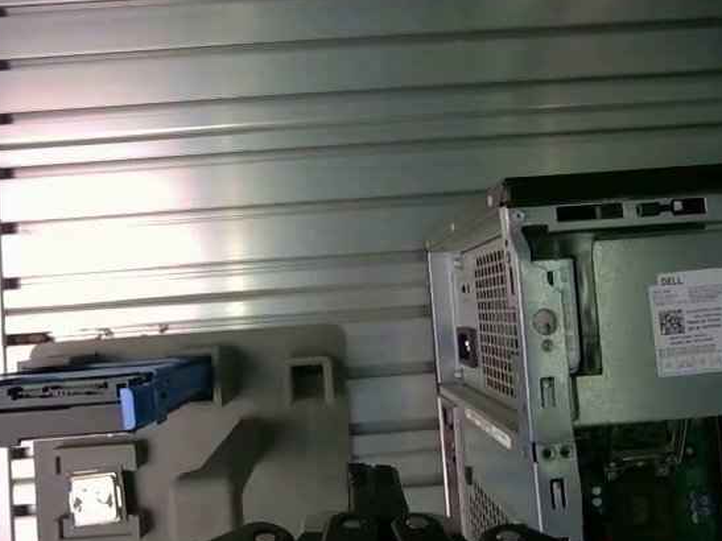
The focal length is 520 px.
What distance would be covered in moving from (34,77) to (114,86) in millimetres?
58

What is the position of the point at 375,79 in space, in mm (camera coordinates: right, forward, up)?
(10, 386, 139)

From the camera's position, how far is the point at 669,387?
0.217 metres

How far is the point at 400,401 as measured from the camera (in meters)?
0.368

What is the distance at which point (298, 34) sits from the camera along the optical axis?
385 millimetres

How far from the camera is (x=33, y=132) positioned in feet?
1.206

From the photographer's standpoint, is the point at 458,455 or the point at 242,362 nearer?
the point at 458,455

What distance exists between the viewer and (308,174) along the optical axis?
0.378 metres

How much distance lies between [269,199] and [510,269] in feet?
0.700

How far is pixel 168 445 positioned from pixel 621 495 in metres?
0.309

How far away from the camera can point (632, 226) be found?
213 millimetres

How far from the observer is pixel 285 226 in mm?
374

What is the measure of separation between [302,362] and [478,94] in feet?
0.764

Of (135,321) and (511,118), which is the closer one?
(135,321)

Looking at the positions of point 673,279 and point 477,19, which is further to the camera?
point 477,19

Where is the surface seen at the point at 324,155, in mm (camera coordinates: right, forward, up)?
(-27, 379, 83)

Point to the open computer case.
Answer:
(496, 321)

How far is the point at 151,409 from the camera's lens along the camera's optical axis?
0.681 feet
